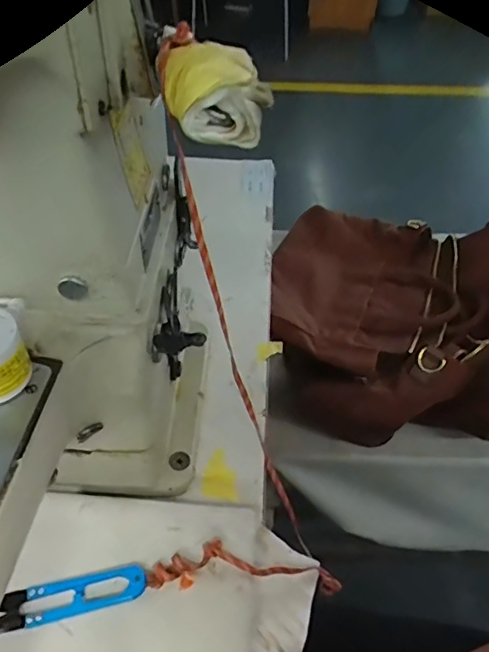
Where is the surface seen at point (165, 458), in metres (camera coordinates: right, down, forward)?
(-0.058, 0.097, 0.386)

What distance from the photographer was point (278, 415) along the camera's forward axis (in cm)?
67.7

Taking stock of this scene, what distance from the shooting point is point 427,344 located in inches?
22.88

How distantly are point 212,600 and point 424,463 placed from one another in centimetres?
39.7

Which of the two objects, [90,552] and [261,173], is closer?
[90,552]

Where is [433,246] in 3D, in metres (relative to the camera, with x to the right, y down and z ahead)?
(0.272, -0.114, 0.754)

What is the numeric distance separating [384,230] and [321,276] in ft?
0.450

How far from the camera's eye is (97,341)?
0.278 meters

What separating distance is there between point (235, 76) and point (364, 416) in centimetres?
49.1

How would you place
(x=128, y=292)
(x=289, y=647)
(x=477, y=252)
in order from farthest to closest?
(x=477, y=252) → (x=289, y=647) → (x=128, y=292)

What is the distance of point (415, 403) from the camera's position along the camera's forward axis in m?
0.603

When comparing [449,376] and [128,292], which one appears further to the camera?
[449,376]

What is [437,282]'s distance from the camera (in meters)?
0.716

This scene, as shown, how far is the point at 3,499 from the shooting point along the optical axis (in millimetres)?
219

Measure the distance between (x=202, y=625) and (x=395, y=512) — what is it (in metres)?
0.499

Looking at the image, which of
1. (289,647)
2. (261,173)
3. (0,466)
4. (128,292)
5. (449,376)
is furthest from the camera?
(261,173)

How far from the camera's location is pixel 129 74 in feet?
0.772

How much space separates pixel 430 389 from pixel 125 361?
41.7cm

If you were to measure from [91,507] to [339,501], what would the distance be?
0.431 meters

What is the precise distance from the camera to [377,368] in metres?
0.597

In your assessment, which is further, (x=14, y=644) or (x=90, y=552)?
(x=90, y=552)

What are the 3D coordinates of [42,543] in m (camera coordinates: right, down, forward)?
(-0.128, 0.138, 0.333)

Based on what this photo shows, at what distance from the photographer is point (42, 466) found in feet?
0.800
